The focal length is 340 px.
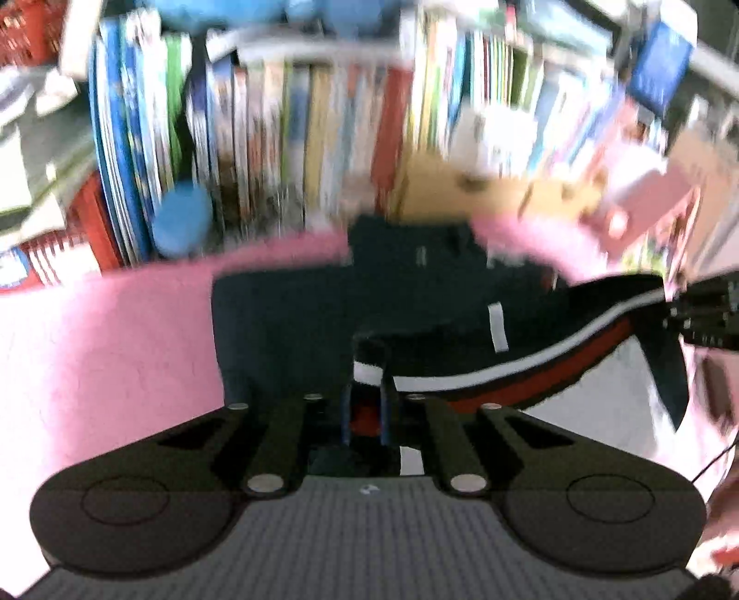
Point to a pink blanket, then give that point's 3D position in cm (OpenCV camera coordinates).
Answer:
[116,346], at (-27.3, 5.0, 29.9)

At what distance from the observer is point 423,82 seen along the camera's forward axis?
0.40 m

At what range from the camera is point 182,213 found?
1.108 feet

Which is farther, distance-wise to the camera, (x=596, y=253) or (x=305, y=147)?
(x=596, y=253)

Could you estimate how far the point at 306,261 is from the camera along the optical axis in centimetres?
39.6

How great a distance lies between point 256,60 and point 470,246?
35.5 cm

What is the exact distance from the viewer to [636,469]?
0.05 meters

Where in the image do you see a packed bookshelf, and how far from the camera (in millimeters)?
(277, 139), 384 millimeters

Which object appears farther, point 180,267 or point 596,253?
point 596,253

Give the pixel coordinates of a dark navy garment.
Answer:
(287,323)

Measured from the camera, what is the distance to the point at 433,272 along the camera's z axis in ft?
1.34

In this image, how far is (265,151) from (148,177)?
0.490 ft

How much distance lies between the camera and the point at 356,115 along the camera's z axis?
0.38 m

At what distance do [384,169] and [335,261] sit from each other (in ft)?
0.47

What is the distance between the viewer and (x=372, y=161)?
425 millimetres

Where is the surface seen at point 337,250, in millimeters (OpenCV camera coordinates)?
(-40, -67, 452)

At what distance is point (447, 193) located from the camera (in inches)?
18.82

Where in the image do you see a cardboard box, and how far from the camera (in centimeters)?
(508, 189), 50.4 centimeters

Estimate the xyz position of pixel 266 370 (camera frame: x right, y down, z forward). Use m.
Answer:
(-0.089, 0.061, 0.291)

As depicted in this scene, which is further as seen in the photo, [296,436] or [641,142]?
[641,142]

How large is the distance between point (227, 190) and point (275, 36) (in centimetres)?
20.1
